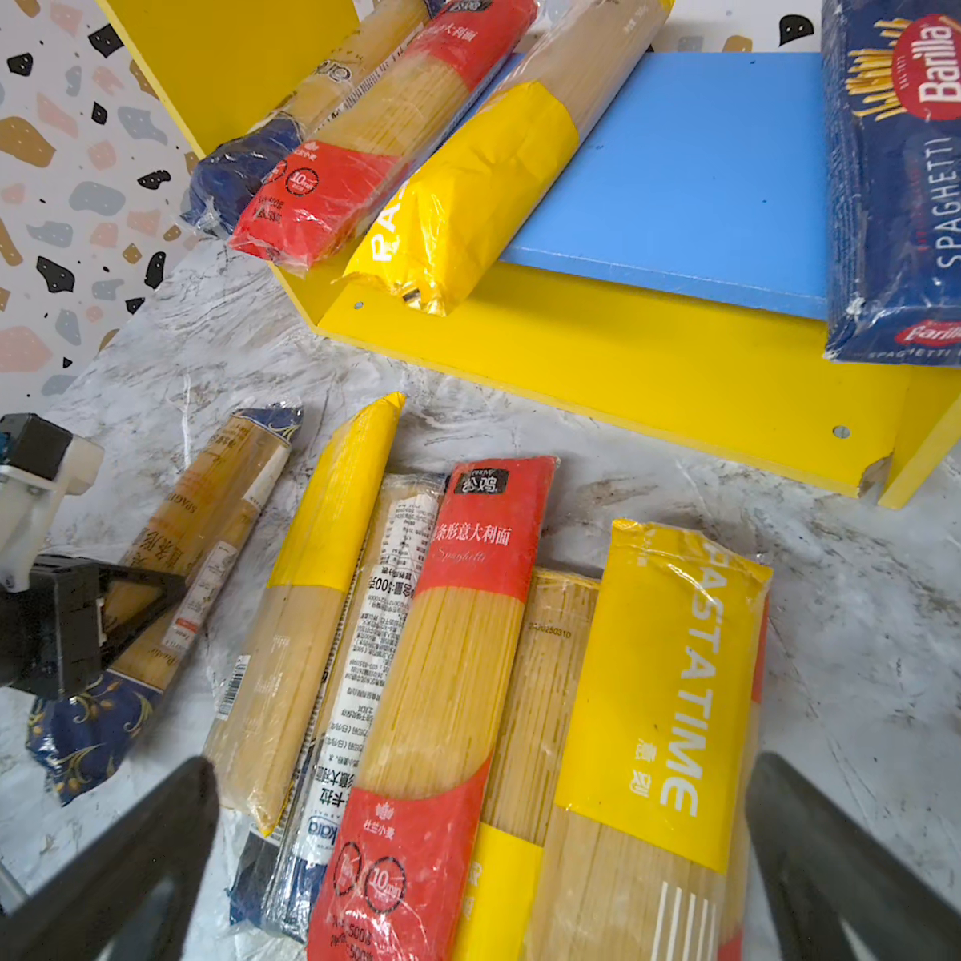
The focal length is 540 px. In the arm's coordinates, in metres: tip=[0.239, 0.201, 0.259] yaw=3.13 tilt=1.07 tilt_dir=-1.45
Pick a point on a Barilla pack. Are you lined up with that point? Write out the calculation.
Barilla pack: pixel (946, 291)
Spot straight below the gripper: (582, 830)
Offset right in the picture ~ 0.157 m
Offset up in the picture ~ 0.145 m
Picture right, in the arm's axes = (cos(yaw), sin(yaw)) = (cos(3.13), sin(3.13)) = (-1.000, 0.012)
Picture up, in the arm's axes = (-sin(yaw), cos(yaw)) = (-0.012, -1.000)
Move = offset right * picture right + offset up * picture up = 0.157 * (-1.000, 0.012) + 0.145 * (-0.012, -1.000) = (-0.159, -0.143) m
Target = tip + move = (0.239, 0.201) + (-0.159, -0.143) = (0.080, 0.058) m
Distance to move = sqrt((-0.159)**2 + (-0.143)**2) = 0.214 m
Lined up (within 0.02 m)? 0.214 >= 0.02, so no
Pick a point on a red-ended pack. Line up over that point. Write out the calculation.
Red-ended pack: pixel (327, 188)
Spot straight below the gripper: (582, 830)
Offset right in the picture ~ -0.109 m
Offset up in the picture ~ 0.318 m
Picture right, in the arm's axes = (cos(yaw), sin(yaw)) = (cos(3.13), sin(3.13)) = (-1.000, 0.012)
Picture up, in the arm's axes = (-sin(yaw), cos(yaw)) = (-0.012, -1.000)
Move = offset right * picture right + offset up * picture up = -0.109 * (-1.000, 0.012) + 0.318 * (-0.012, -1.000) = (0.105, -0.319) m
Target = tip + move = (0.239, 0.201) + (0.105, -0.319) = (0.344, -0.118) m
Distance to move = sqrt(0.105**2 + (-0.319)**2) = 0.336 m
Already lined up (within 0.02 m)? 0.336 >= 0.02, so no
